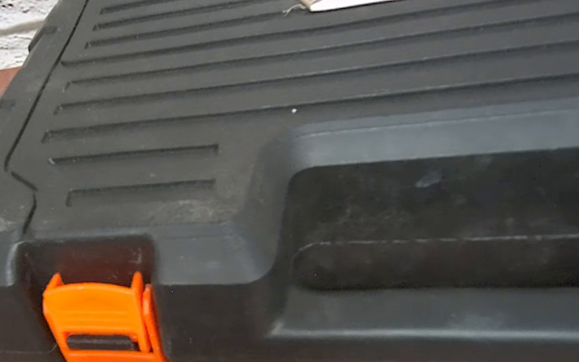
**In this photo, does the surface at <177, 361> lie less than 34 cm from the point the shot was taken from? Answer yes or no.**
Yes

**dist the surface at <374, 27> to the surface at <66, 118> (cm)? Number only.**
12.2

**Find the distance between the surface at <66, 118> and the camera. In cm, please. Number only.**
17.2

